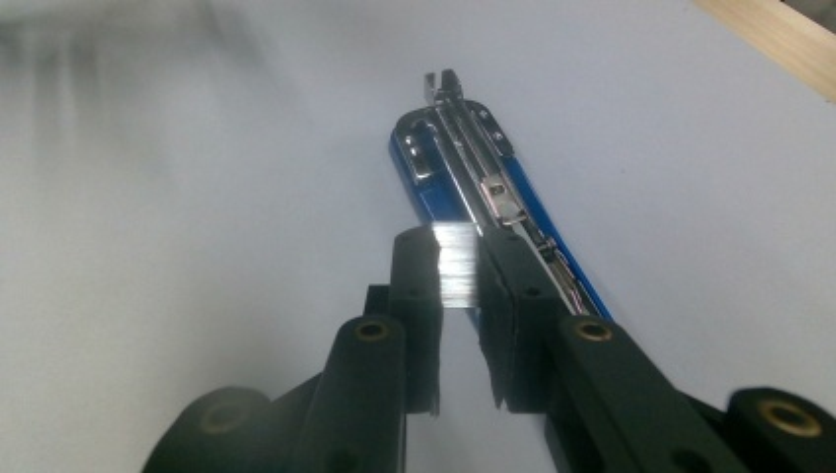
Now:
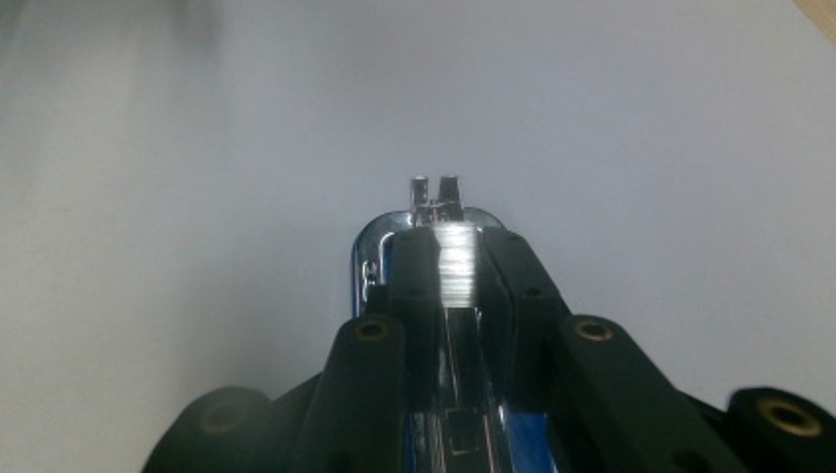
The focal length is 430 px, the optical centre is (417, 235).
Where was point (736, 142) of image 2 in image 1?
[615, 42]
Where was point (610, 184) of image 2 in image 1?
[542, 79]
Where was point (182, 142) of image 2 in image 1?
[242, 112]
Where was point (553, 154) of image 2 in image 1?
[501, 70]
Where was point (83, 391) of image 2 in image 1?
[239, 258]
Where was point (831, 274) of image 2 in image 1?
[686, 100]
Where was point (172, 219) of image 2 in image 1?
[256, 156]
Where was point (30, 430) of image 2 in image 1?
[214, 285]
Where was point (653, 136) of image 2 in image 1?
[562, 48]
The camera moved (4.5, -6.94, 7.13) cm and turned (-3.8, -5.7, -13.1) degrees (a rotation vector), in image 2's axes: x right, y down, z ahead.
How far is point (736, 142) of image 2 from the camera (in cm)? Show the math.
Same point in image 1: (615, 42)
Lens distortion: small
Without the rotation = (615, 42) rotated by (3.8, 5.7, 13.1) degrees = (723, 54)
Disparity in y = 54 - 142 = -88 px
Pixels from centre = 54 - 235 = -181 px
Depth = (focal length * move down - pixels from centre * move ahead) / disparity = (430 * (-6.94) - (-181) * 7.13) / (-88) = (-2984.2 - (-1290.53)) / (-88) = -1693.67 / (-88) = 19.2 cm
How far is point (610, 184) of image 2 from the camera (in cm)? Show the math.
Same point in image 1: (542, 79)
Lens distortion: small
Without the rotation = (542, 79) rotated by (3.8, 5.7, 13.1) degrees = (632, 79)
Disparity in y = 79 - 184 = -105 px
Pixels from centre = 79 - 235 = -156 px
Depth = (focal length * move down - pixels from centre * move ahead) / disparity = (430 * (-6.94) - (-156) * 7.13) / (-105) = (-2984.2 - (-1112.28)) / (-105) = -1871.92 / (-105) = 17.8 cm
